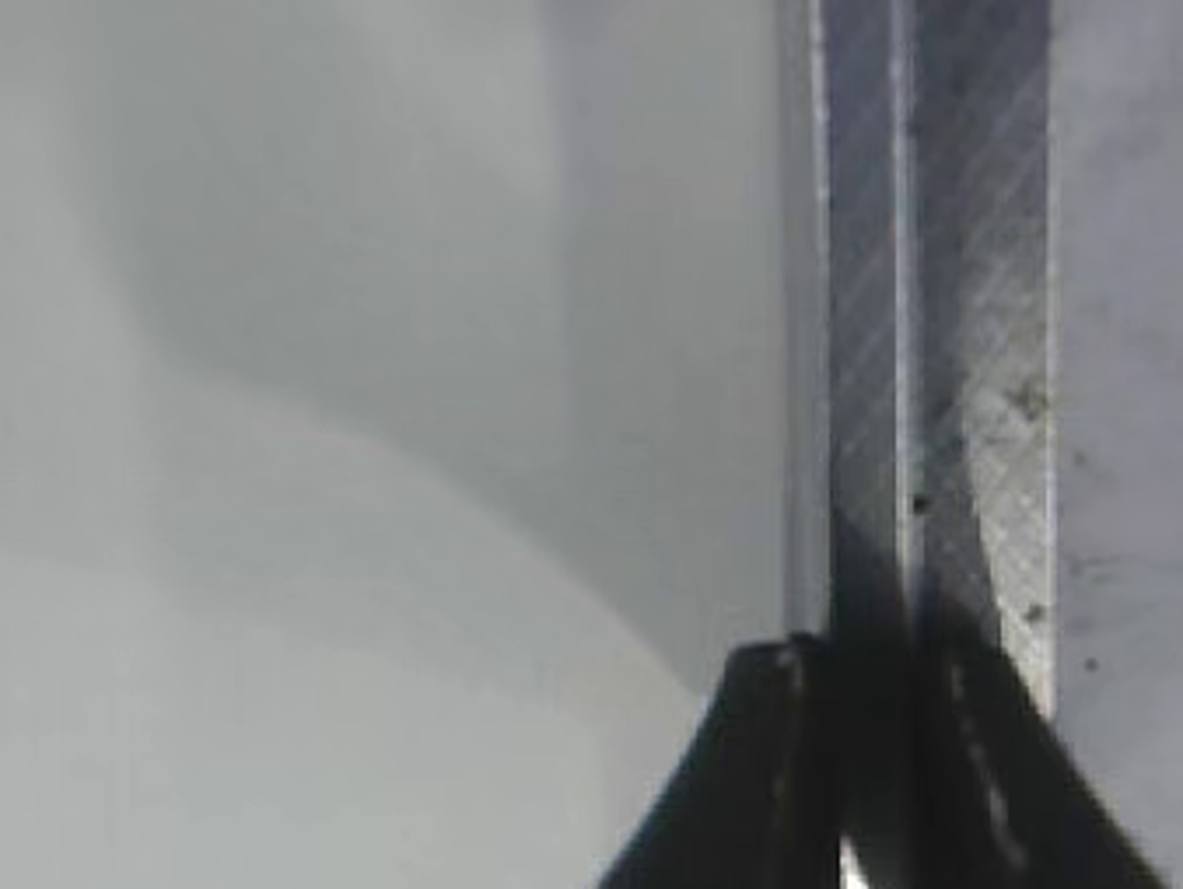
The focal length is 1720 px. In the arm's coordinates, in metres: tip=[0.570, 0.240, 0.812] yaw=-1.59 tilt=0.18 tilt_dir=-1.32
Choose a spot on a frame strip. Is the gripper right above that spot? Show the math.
Frame strip: at (876, 666)
Going straight down, the gripper lands at: (844, 714)
Error right in the image: about 0.001 m
Error up in the image: about 0.008 m
Image right, in the arm's axes = (cos(yaw), sin(yaw)) = (cos(-1.59), sin(-1.59)) = (-0.019, -1.000)
Image up, in the arm's axes = (-sin(yaw), cos(yaw)) = (1.000, -0.019)
Move = error right * image right + error up * image up = 0.001 * (-0.019, -1.000) + 0.008 * (1.000, -0.019) = (0.008, -0.001) m
Target = tip + move = (0.570, 0.240) + (0.008, -0.001) = (0.578, 0.239) m
Distance to move = sqrt(0.008^2 + (-0.001)^2) = 0.008 m
Lined up (within 0.02 m)? 0.008 < 0.02, so yes
